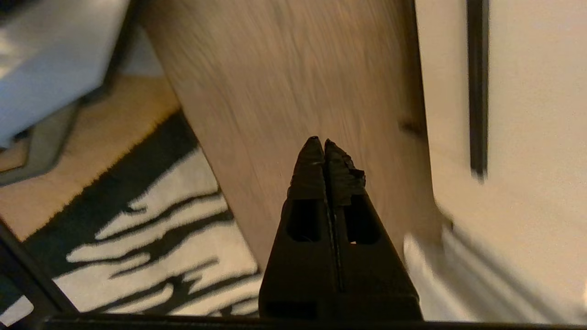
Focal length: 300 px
In this photo, does the spot at 539,212 lie less than 50 centimeters from the point the shot was taken from? yes
Is it the case that the spot at 211,21 lies farther from the camera than the spot at 481,169? yes
What's nearer the camera in this picture, the spot at 241,287 or the spot at 545,131? the spot at 545,131
Guess how far the spot at 194,307 is from the lens. ~73 centimeters
Need depth of the spot at 460,204 from the camera. ~54 centimeters
Roughly how far is the spot at 194,307 from the spot at 241,287 in the actual scene? ~12 centimeters
